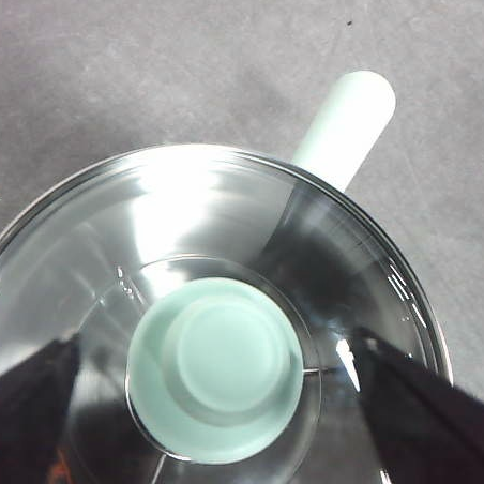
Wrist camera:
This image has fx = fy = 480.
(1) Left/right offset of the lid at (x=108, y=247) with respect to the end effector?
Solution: Left by 4.0cm.
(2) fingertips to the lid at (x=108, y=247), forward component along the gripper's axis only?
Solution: 5.9cm.
